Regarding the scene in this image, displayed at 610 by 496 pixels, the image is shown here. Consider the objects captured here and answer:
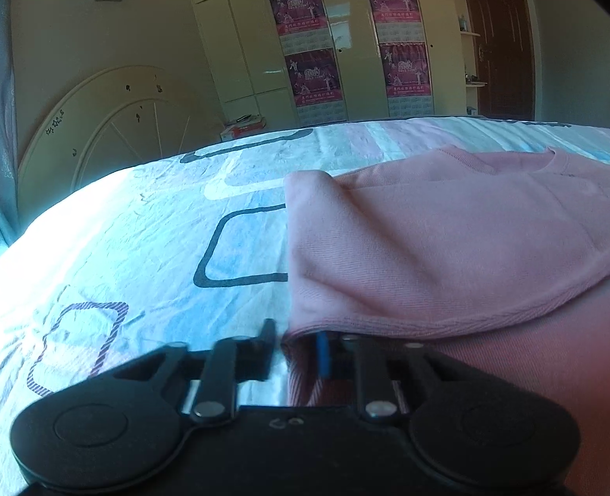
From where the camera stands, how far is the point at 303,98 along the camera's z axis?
2.154 meters

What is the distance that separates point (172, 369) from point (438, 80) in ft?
8.647

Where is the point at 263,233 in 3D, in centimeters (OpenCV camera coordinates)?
(-3.6, -1.2, 25.5)

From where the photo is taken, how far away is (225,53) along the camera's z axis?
1923 mm

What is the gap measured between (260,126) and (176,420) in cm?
237.4

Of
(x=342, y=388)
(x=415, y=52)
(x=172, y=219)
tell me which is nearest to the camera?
(x=342, y=388)

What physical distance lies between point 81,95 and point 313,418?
1.257 metres

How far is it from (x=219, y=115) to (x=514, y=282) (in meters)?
2.391

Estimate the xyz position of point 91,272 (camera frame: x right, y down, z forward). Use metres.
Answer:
(-0.236, 0.025, 0.258)

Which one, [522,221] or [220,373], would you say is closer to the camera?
[220,373]

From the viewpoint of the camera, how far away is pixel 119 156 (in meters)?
0.991

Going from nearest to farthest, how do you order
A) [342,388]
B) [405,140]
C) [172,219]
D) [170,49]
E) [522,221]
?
[342,388]
[522,221]
[172,219]
[405,140]
[170,49]

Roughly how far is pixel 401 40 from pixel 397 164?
2.257 meters

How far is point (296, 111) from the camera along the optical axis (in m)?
2.222

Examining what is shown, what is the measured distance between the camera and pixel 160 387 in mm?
65

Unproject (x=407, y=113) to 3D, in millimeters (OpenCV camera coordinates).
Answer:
(866, -1134, 2153)

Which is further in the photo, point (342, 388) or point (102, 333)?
point (102, 333)

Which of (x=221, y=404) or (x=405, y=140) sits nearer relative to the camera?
(x=221, y=404)

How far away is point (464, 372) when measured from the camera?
7.3 centimetres

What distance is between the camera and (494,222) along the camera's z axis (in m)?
0.186

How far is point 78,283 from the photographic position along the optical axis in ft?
0.801

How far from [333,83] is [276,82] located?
1.490 ft

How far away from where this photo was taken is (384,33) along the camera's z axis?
1769 millimetres
